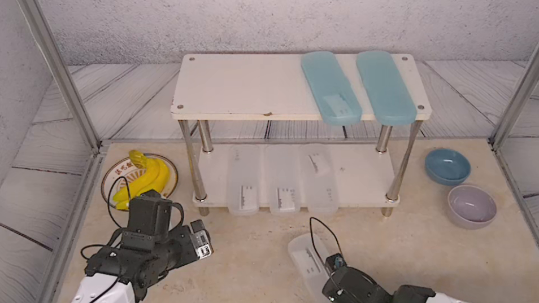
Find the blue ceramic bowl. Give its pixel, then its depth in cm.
(446, 166), 114.8 cm
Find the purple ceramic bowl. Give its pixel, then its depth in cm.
(472, 207), 105.0 cm
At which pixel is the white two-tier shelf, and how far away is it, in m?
(268, 87), 0.860 m
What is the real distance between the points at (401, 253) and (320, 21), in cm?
57.8
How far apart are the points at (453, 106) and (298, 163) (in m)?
0.47
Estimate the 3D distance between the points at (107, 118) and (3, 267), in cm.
50.2
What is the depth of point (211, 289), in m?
0.95
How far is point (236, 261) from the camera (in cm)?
99.0
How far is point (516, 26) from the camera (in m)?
1.00
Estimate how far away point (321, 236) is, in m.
1.04
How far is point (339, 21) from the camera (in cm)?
100.1
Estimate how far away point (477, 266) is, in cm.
99.5
